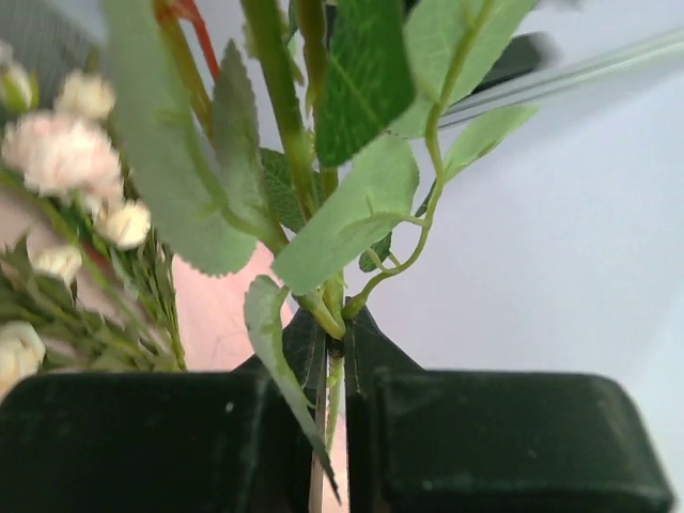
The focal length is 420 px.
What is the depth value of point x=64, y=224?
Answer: Depth: 34.7 centimetres.
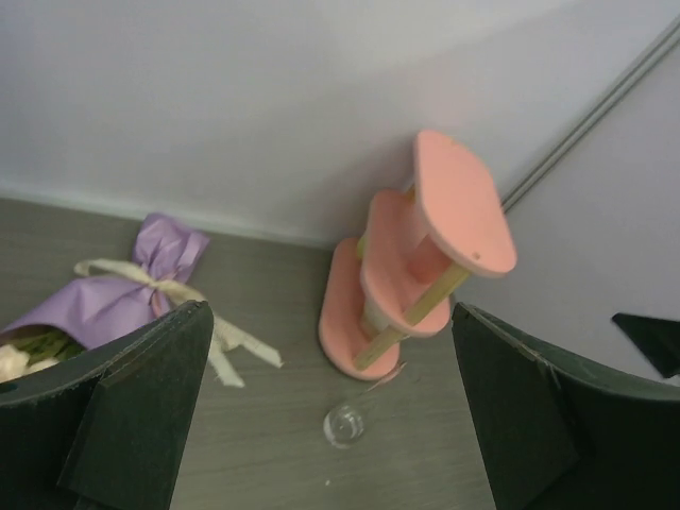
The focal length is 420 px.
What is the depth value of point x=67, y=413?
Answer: Depth: 7.0 centimetres.
